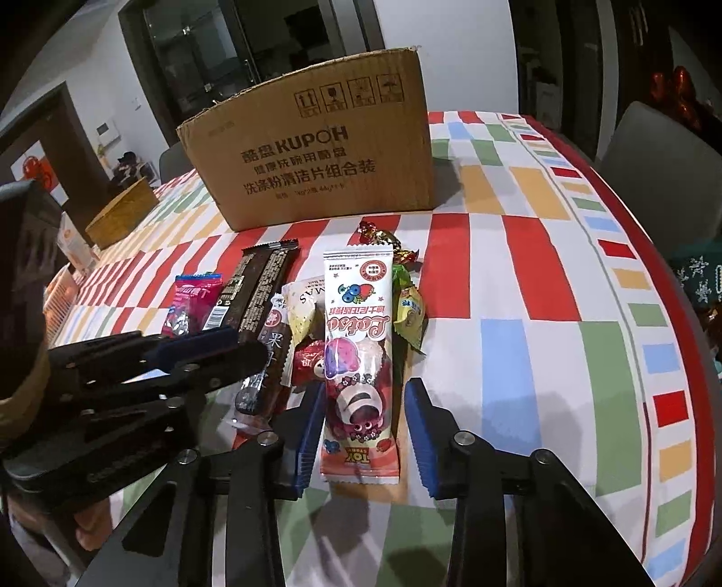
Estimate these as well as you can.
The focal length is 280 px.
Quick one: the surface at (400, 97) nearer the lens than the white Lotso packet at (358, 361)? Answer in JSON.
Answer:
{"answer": false}
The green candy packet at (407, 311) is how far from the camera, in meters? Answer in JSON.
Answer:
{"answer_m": 0.150}
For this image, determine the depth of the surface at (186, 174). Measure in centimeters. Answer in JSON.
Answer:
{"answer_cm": 68.6}
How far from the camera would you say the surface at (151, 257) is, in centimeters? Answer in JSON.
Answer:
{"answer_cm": 34.7}
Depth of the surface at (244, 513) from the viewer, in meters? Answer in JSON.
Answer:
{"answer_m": 0.047}
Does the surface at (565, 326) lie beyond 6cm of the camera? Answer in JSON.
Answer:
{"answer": true}
